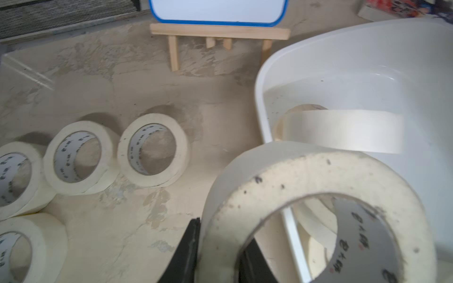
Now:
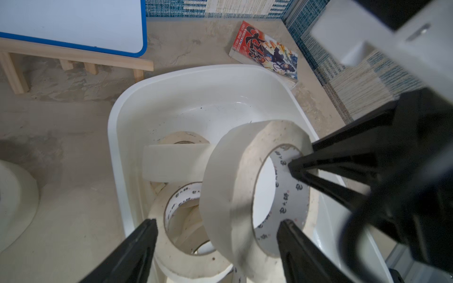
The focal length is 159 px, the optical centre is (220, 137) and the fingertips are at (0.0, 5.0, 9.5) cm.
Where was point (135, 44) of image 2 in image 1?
[275, 13]
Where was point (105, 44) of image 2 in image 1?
[245, 18]
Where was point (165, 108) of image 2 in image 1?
[286, 80]
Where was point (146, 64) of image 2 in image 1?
[282, 33]
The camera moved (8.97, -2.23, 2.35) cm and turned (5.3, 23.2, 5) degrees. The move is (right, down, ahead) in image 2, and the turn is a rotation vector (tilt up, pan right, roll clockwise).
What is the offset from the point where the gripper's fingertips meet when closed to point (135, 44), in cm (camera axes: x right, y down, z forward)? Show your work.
Same point in image 1: (275, 13)
Lens distortion: small
Corrected for the turn = (275, 13) rotated by (-5.3, -23.2, -5) degrees = (198, 38)
Shift in x = 198 - 135 = 63 px
Pixels from centre = 198 - 220 = -22 px
Depth = (focal length · move right - pixels from centre · move ahead) / shift = (159 · 8.97 - (-22) · 2.35) / 63 = (1426.23 - (-51.7)) / 63 = 1477.93 / 63 = 23.5 cm
Right of the camera ≈ -12.5 cm
Down from the camera ≈ -12.9 cm
From the fingertips = (right, down, depth) - fingertips = (-12.5, -12.9, 23.5) - (0.0, 5.0, 9.5) = (-12.5, -17.9, 14.0) cm
Between the fingers? no
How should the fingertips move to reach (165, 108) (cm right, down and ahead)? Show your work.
Same point in image 1: (286, 80)
Lens distortion: small
Corrected for the turn = (286, 80) rotated by (-5.3, -23.2, -5) degrees = (213, 97)
Shift in x = 213 - 165 = 48 px
Pixels from centre = 213 - 220 = -7 px
Depth = (focal length · move right - pixels from centre · move ahead) / shift = (159 · 8.97 - (-7) · 2.35) / 48 = (1426.23 - (-16.45)) / 48 = 1442.68 / 48 = 30.1 cm
Right of the camera ≈ -10.3 cm
Down from the camera ≈ -5.2 cm
From the fingertips = (right, down, depth) - fingertips = (-10.3, -5.2, 30.1) - (0.0, 5.0, 9.5) = (-10.3, -10.2, 20.6) cm
Between the fingers? no
